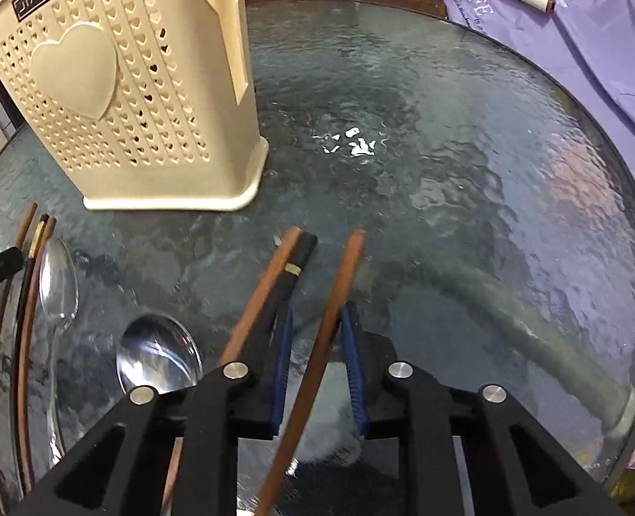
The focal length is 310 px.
Question: Distance between the brown wooden chopstick at (322,334) and the cream perforated plastic utensil holder at (123,101) please
(in mm) Roughly is fine. Return JSON.
Answer: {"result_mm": 136}

Question: Distance between the surface at (211,6) and the surface at (174,69) please
(in mm) Roughly is fine. Return JSON.
Answer: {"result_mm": 29}

Question: Distance between the surface at (317,134) and the surface at (375,490) please
(in mm) Roughly is fine. Return JSON.
Answer: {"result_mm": 209}

Question: Distance between the surface at (128,281) and the surface at (444,329) please
(in mm) Roughly is fine. Return JSON.
Answer: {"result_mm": 163}

